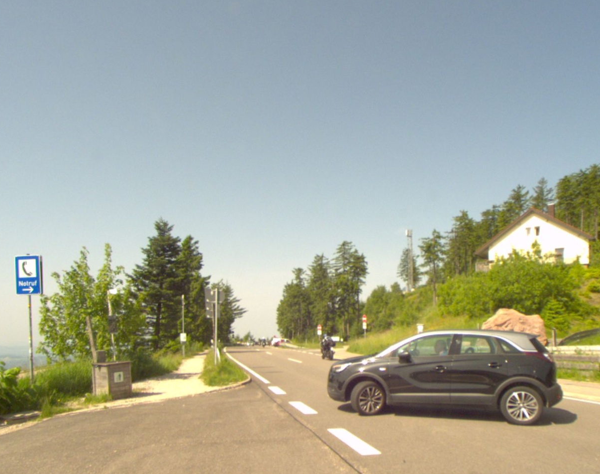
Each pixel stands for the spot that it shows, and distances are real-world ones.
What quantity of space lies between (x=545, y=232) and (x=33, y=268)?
52.3 m

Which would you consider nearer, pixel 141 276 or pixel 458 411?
pixel 458 411

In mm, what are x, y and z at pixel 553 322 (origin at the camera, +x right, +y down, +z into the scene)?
(16719, 5608, 28878)

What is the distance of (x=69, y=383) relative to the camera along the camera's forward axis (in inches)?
457

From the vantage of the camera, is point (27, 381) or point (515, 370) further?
point (27, 381)

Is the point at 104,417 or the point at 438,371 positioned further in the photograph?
the point at 104,417

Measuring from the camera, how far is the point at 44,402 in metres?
10.4

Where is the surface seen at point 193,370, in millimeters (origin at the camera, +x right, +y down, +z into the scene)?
(-5060, 6336, 20855)

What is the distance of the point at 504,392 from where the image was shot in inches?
274

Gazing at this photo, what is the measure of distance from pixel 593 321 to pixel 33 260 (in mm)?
34869

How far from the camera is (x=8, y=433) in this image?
27.1ft

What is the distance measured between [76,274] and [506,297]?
1103 inches

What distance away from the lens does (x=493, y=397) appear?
700 cm

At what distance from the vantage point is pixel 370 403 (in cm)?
765

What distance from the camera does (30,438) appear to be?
7.33 metres

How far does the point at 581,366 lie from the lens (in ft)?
44.2

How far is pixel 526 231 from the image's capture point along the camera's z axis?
52.1 meters

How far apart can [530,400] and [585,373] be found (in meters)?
8.81

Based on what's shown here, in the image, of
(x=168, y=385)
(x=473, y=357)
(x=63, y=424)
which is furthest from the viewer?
(x=168, y=385)

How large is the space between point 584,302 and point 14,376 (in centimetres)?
3725

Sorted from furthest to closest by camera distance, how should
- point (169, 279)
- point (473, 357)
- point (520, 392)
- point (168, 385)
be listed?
point (169, 279), point (168, 385), point (473, 357), point (520, 392)

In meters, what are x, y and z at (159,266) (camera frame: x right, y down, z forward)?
(-11.41, 2.54, 37.49)

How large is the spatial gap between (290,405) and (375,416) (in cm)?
271
